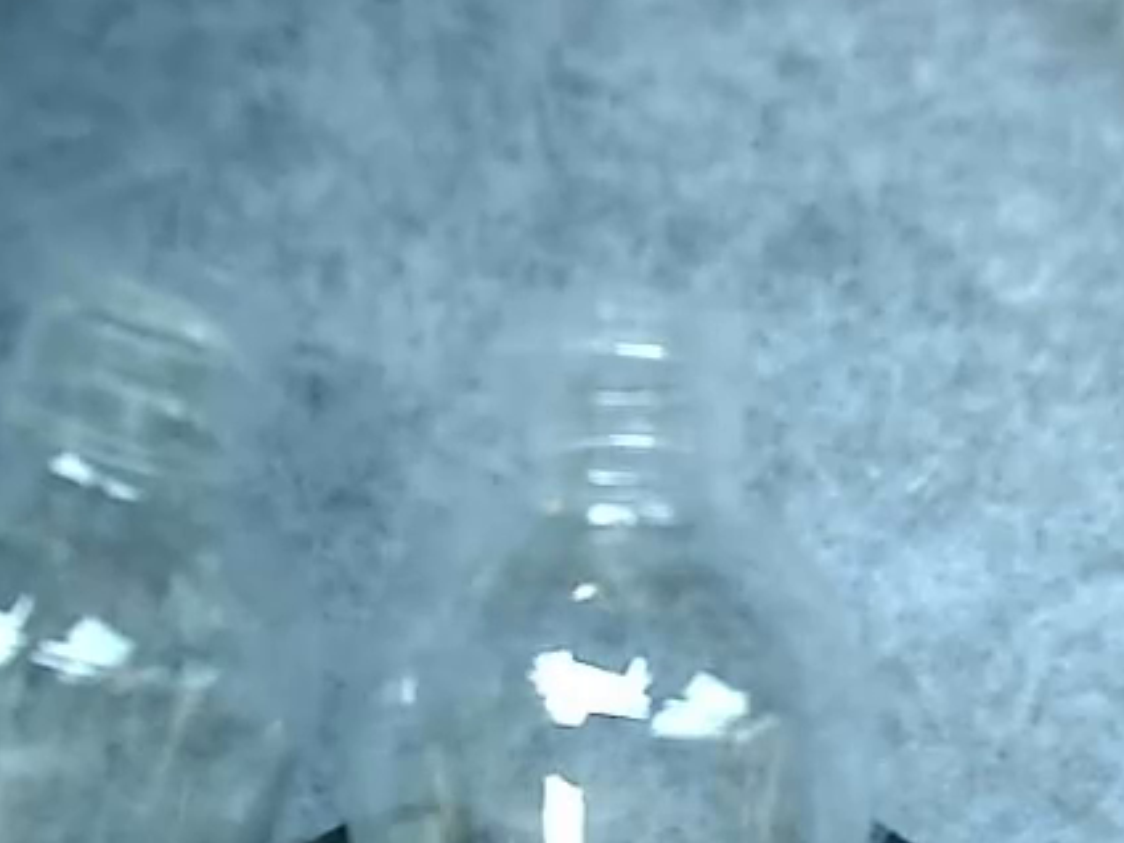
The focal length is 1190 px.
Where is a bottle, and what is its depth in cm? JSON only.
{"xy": [611, 831], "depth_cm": 10.9}
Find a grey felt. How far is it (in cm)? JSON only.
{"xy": [1093, 245], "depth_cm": 10.0}
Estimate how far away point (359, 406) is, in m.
0.106
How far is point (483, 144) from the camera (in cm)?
9.8
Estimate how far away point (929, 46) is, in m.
0.095
